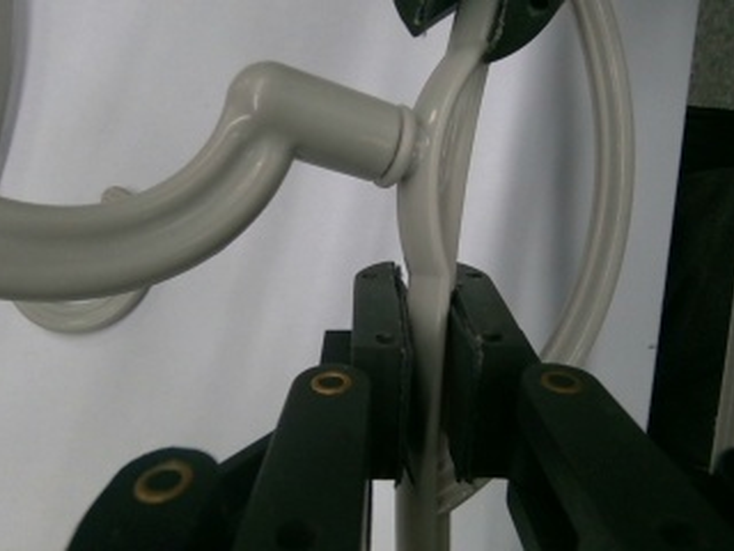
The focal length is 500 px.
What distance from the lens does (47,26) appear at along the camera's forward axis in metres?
0.239

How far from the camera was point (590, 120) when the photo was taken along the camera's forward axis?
197 mm

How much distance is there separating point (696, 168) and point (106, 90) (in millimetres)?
369

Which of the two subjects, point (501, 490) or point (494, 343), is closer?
point (494, 343)

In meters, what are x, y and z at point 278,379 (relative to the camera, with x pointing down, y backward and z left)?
(0.040, -0.189, 0.033)

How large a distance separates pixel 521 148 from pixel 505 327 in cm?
14.1

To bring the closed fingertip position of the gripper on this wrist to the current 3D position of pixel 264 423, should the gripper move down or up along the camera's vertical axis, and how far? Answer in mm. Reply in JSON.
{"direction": "down", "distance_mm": 48}

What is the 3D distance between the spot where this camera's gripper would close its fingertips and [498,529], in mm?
102

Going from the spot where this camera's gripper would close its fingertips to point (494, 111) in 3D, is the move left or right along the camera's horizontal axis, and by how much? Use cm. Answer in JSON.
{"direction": "right", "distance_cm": 4.2}

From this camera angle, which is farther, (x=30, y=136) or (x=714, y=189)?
(x=714, y=189)

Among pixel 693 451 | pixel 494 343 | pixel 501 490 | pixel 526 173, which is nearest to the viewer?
pixel 494 343

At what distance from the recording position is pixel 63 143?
0.223 m

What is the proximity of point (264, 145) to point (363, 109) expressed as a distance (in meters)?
0.014

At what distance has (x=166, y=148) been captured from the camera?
0.217 m

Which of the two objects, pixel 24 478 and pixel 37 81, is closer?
pixel 24 478

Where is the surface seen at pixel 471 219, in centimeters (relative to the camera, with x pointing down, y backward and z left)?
(-2.2, -19.4, -4.1)

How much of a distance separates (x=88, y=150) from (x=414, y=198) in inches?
8.00

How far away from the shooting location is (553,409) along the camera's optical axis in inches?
2.41

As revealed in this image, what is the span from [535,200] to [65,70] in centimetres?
22.1

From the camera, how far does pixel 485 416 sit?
0.073 m

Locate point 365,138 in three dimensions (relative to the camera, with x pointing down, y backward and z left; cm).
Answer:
(-1.8, -6.5, 0.0)

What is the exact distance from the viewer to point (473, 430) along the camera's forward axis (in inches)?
2.92

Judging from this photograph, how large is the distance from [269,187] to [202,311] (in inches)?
5.83

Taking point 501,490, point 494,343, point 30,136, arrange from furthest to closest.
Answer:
point 30,136 → point 501,490 → point 494,343

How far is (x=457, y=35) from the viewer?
73 mm

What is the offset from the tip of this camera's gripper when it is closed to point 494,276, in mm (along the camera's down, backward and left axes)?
(-7, -74, -38)

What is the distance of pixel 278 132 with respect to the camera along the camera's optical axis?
0.061 meters
